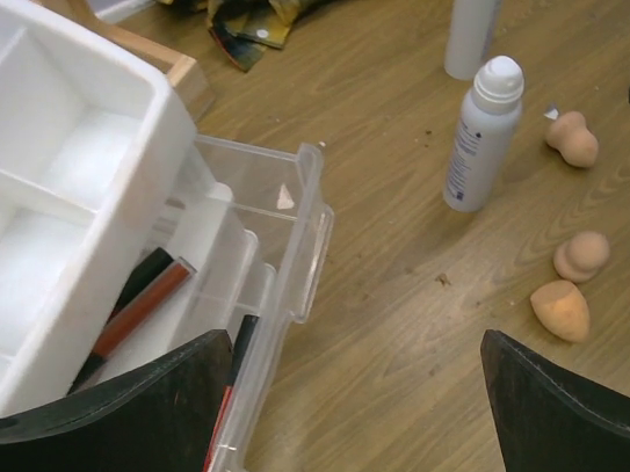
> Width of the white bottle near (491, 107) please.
~4 cm
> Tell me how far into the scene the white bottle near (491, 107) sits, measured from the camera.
~31 cm
